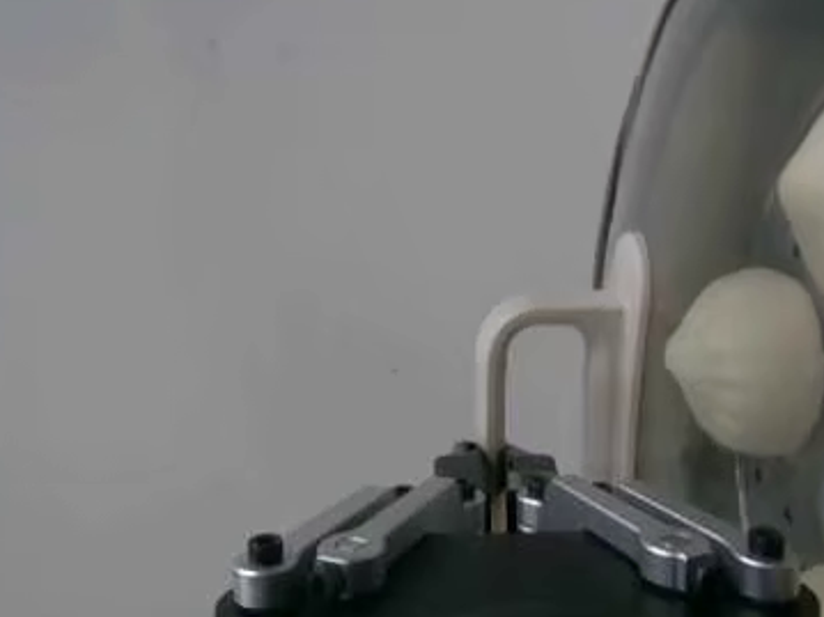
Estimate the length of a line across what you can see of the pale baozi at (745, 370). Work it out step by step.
True size: about 7.2 cm
Opposite edges: (745, 271), (745, 453)
Size in pixels = 453 - 271 = 182 px
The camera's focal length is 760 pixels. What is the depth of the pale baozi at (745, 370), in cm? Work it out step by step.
Depth = focal length * true size / size in pixels = 760 * 7.2 / 182 = 30.1 cm
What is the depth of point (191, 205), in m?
0.539
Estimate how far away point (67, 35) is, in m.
0.520
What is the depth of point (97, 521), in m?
0.571
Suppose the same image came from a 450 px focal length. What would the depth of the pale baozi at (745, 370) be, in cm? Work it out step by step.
Depth = focal length * true size / size in pixels = 450 * 7.2 / 182 = 17.8 cm
